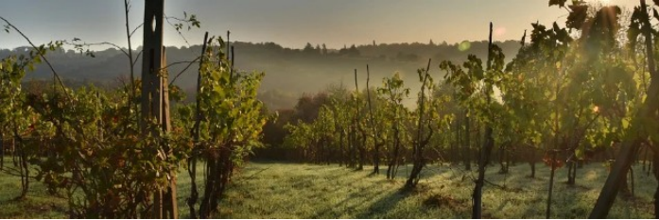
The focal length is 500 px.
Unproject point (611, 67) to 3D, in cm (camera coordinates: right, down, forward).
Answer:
(317, -48, 561)

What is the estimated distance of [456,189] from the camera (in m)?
18.2

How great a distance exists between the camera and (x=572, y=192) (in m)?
18.4

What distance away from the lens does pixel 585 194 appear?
17.5 meters

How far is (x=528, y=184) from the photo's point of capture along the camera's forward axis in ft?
70.0

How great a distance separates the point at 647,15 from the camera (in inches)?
174

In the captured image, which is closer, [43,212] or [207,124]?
[207,124]

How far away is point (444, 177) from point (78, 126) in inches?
788

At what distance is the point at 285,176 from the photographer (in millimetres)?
24688

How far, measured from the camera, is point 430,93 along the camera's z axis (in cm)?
1983

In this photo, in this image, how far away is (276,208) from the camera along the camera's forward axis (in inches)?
580

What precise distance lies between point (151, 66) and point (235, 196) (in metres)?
11.7

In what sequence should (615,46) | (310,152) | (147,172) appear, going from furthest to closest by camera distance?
(310,152), (615,46), (147,172)

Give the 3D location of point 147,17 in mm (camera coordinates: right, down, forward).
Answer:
(-1992, -1017, 5465)

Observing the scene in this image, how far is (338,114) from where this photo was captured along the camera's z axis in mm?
41906

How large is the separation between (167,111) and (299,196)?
37.2 feet

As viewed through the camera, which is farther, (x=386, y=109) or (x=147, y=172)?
(x=386, y=109)

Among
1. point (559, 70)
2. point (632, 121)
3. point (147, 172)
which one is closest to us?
point (632, 121)

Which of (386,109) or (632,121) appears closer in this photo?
(632,121)

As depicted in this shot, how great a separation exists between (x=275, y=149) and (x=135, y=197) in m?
65.7

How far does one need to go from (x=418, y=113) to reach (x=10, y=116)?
1675 centimetres

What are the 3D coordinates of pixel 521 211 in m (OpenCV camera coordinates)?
(5.54, 2.95, 14.38)

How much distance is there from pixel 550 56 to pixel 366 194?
1173 cm
